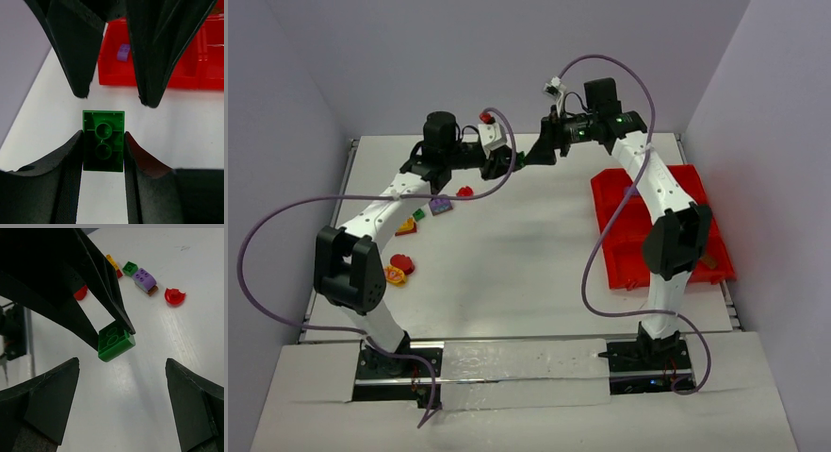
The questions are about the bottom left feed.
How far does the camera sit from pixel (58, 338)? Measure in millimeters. 562mm
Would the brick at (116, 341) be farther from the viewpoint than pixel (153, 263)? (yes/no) No
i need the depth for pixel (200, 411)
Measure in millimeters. 74mm
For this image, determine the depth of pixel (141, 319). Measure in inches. 18.5in
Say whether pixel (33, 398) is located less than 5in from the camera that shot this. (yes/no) Yes
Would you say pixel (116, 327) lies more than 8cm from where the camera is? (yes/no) Yes
